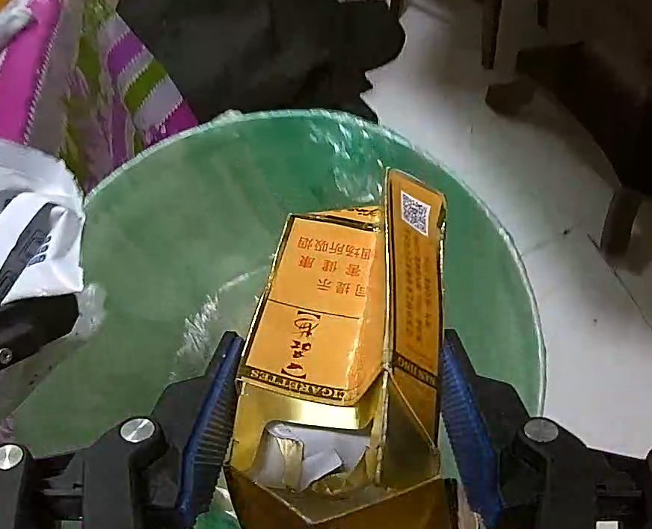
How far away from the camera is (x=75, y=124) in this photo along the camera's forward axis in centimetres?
41.6

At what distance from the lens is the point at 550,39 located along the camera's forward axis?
4.109ft

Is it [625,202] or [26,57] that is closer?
[26,57]

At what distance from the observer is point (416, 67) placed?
50.52 inches

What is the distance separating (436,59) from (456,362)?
138.8 centimetres

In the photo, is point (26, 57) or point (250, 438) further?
point (26, 57)

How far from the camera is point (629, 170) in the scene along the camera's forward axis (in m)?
0.771

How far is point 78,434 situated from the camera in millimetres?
217

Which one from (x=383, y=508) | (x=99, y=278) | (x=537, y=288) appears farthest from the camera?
(x=537, y=288)

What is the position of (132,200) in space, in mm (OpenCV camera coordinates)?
(-108, -34, 239)

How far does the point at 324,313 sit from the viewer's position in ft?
0.389

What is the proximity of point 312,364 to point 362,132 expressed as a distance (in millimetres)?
135

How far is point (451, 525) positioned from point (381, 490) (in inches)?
0.70

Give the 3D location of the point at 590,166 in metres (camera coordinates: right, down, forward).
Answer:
(0.671, -0.237, 1.010)

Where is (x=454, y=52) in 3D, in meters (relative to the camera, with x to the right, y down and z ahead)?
(0.401, -0.658, 1.289)

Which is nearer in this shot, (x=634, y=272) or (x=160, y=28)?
(x=634, y=272)

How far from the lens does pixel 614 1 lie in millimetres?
300

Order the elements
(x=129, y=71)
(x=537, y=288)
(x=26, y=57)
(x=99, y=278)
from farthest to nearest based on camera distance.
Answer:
(x=537, y=288) > (x=129, y=71) > (x=26, y=57) > (x=99, y=278)

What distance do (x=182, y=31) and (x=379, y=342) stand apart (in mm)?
1290

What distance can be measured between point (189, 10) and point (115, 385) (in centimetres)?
122.6

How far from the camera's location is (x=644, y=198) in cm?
77.2

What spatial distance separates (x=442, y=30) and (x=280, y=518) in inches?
61.65

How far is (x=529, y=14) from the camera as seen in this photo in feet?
4.355
